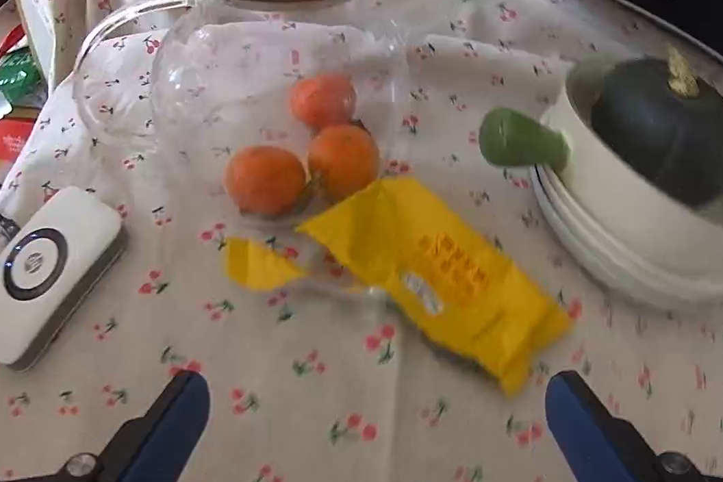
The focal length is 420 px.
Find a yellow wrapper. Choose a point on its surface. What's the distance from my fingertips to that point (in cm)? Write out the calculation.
Where the fingertips would meet: pixel (374, 369), depth ≈ 13.1 cm
Yellow wrapper: pixel (394, 234), depth ≈ 19.1 cm
Forward = object depth − fingertip depth = 19.1 − 13.1 = 6.0 cm
Right of the fingertips ≈ 0.9 cm
Down from the fingertips ≈ -4.6 cm
Straight-line distance = √(forward² + right² + down²) = √(6.0² + 0.9² + (-4.6)²) = 7.6 cm
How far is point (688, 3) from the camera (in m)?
0.170
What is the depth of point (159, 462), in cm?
7.7
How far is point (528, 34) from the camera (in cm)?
25.2
